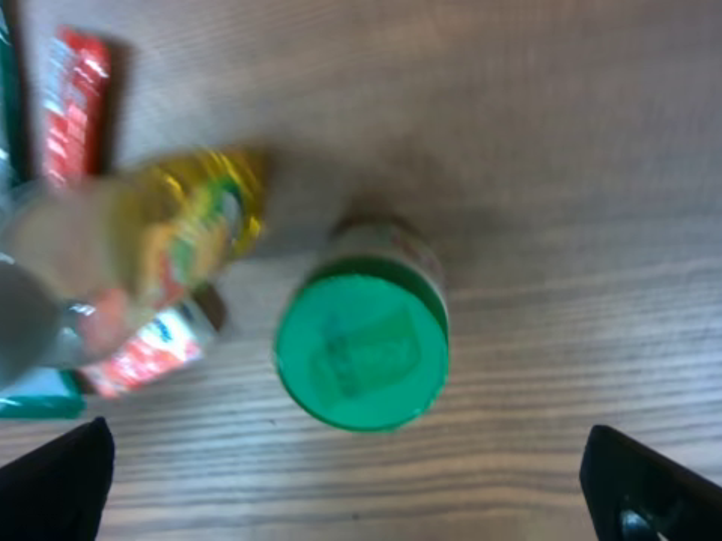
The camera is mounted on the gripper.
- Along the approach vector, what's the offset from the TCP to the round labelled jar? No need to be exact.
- Looks like 8 centimeters.
